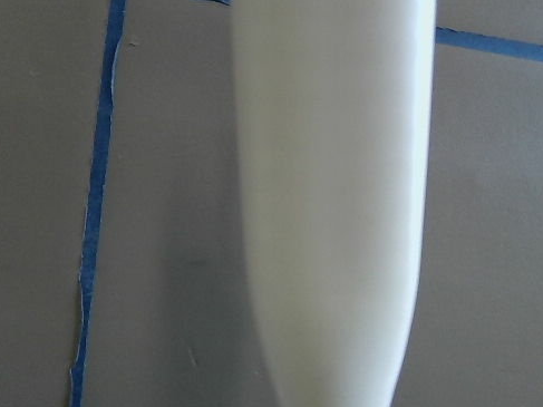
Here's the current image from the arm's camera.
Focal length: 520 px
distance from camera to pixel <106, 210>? 34.1 cm
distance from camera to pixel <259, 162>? 14.0 cm
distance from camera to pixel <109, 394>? 36.2 cm
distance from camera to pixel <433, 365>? 37.2 cm
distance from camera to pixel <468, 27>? 33.3 cm
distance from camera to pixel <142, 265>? 34.8 cm
